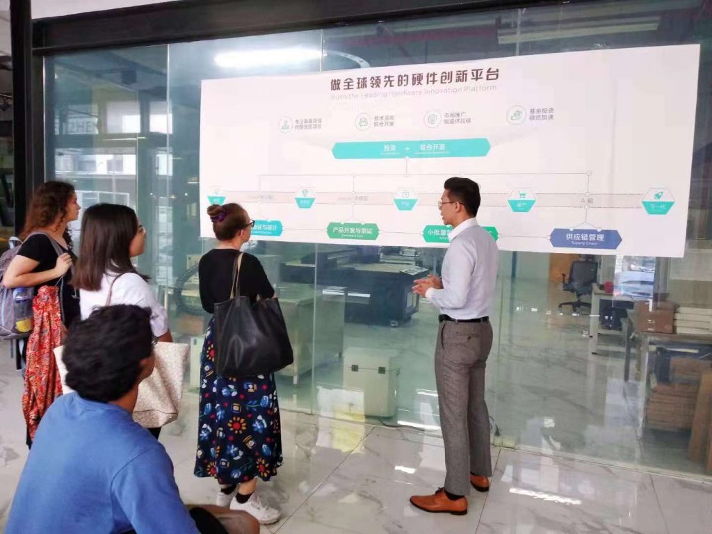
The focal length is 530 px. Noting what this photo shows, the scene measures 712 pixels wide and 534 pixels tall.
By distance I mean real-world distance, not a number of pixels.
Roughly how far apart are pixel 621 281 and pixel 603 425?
86cm

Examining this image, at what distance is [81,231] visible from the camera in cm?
207

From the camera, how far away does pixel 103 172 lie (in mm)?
4320

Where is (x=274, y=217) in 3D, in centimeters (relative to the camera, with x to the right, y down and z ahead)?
(-55, -33, 362)

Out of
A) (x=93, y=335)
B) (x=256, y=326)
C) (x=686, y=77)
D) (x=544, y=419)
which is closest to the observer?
(x=93, y=335)

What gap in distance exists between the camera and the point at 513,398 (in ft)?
10.8

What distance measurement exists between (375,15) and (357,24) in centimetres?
15

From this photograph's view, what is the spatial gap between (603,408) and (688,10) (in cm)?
220

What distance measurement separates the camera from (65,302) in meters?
2.45

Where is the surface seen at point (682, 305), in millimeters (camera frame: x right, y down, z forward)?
(1785, 211, 2922)

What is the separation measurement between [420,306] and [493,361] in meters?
0.57

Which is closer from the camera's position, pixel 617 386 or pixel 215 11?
pixel 617 386

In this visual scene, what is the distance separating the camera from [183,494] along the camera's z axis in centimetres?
264

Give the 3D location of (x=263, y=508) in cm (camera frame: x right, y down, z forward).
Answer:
(-41, 107, 236)

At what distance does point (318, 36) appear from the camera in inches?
138

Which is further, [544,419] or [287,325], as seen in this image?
[287,325]

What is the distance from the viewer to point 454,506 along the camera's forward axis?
96.7 inches

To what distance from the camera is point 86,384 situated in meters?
1.12

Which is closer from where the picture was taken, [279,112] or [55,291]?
[55,291]

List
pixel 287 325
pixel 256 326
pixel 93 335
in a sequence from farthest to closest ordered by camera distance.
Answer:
pixel 287 325 → pixel 256 326 → pixel 93 335

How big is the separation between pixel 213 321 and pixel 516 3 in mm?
2385

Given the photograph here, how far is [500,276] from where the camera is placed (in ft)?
10.5

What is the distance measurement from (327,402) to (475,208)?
6.19 feet
